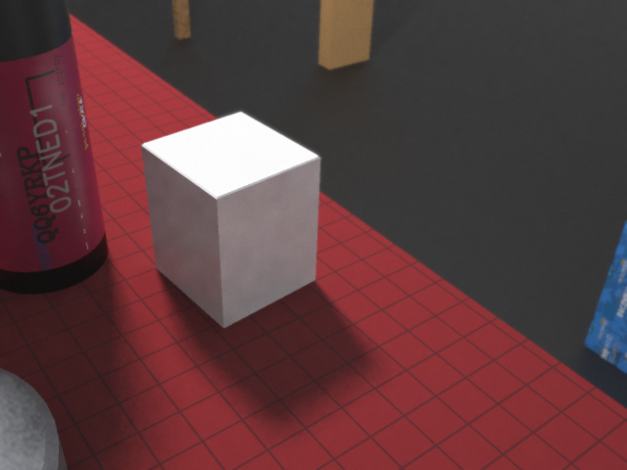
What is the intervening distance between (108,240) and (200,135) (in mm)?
100

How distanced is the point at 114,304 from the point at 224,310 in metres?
0.06

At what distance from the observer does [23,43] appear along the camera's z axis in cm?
30.4

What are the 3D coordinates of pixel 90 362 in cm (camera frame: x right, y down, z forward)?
(-10.6, 6.1, 33.5)

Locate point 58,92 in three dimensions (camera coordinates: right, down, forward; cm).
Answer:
(-11.8, -6.6, 32.7)

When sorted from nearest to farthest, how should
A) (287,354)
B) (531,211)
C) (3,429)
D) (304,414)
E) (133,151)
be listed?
(3,429), (304,414), (287,354), (133,151), (531,211)

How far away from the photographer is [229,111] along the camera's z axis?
2746mm

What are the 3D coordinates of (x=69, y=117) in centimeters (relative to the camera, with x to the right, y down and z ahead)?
(-11.7, -5.6, 33.9)

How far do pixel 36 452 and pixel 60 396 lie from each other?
69mm

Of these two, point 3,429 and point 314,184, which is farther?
point 314,184

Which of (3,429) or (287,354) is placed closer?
(3,429)

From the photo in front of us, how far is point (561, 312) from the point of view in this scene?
1818 millimetres

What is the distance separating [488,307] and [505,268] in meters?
0.19

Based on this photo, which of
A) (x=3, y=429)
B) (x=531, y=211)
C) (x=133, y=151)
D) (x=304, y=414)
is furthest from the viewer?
(x=531, y=211)

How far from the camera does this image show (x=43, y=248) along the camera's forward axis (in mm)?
360

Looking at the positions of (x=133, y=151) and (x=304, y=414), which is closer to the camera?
(x=304, y=414)

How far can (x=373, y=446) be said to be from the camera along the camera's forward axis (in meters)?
0.30

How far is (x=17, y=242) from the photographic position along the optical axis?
35.5 cm

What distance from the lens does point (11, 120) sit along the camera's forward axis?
319mm

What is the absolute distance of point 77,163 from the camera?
35.3 centimetres

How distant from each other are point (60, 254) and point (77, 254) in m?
0.01

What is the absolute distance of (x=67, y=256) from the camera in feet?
1.21

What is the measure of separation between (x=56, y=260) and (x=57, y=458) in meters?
0.14
